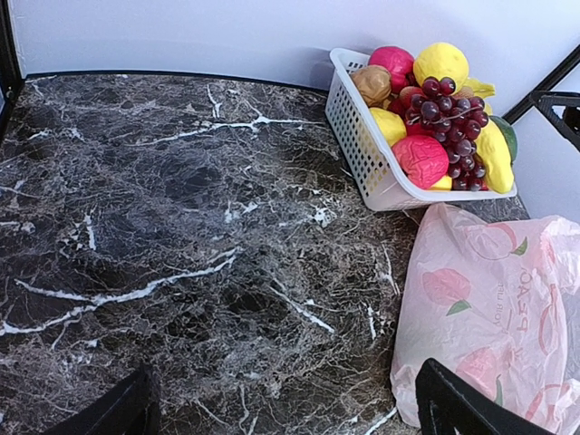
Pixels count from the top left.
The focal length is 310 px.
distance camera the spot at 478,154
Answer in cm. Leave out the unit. 35
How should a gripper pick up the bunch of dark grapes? Gently, with a light grip
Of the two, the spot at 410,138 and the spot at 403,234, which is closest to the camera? spot at 410,138
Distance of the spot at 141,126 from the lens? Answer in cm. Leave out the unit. 35
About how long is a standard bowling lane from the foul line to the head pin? It is about 60 feet, or roughly 18 metres, long.
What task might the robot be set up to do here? Possibly moving fruit into a bag
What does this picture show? A dark marble-patterned surface with a white basket full of assorted fruit and a pinkish plastic bag beside it, with dark gripper fingers at the bottom edge.
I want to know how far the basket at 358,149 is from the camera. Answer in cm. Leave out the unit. 40
